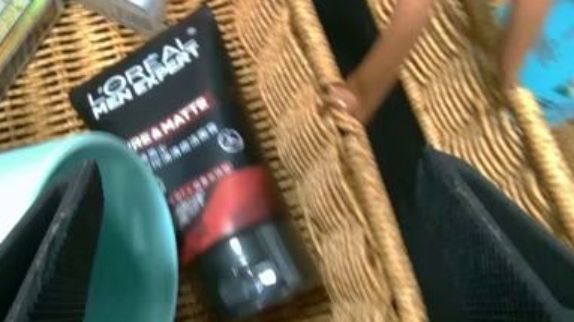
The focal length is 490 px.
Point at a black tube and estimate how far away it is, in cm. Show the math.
Pixel: (161, 101)
Opposite edges: (137, 50), (292, 295)
Size in the image = √((292 - 137)² + (295 - 50)²) = 290 px
Real size ≈ 12.1 cm
Depth = focal length × real size / size in the image = 490 × 12.1 / 290 = 20.4 cm
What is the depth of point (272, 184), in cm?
20.0
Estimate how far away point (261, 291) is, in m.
0.186
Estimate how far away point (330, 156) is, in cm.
18.2
